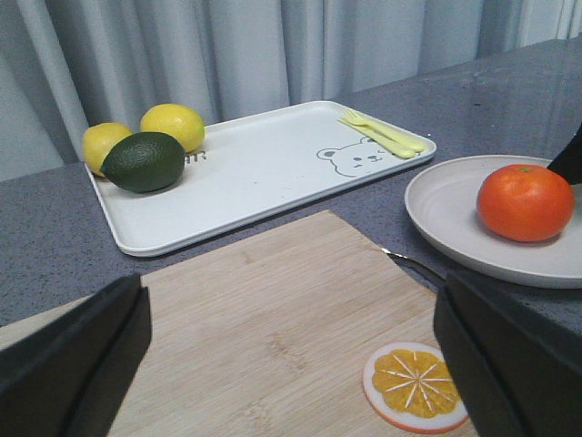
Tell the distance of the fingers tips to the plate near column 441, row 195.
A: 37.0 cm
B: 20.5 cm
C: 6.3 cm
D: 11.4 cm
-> A
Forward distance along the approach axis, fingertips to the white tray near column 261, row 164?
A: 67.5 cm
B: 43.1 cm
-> B
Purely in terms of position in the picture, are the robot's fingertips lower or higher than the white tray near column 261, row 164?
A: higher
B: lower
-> B
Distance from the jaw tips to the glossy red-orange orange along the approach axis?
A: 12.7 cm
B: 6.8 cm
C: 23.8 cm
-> C
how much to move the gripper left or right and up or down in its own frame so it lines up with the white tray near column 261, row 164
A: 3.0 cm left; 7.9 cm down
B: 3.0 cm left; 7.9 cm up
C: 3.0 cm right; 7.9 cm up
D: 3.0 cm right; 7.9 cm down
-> A
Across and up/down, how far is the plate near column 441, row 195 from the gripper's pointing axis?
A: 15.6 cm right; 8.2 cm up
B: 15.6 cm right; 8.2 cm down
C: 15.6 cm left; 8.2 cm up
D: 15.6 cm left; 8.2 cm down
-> B
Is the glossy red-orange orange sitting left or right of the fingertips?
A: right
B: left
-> A
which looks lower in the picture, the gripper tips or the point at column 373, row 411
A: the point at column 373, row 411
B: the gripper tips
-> A
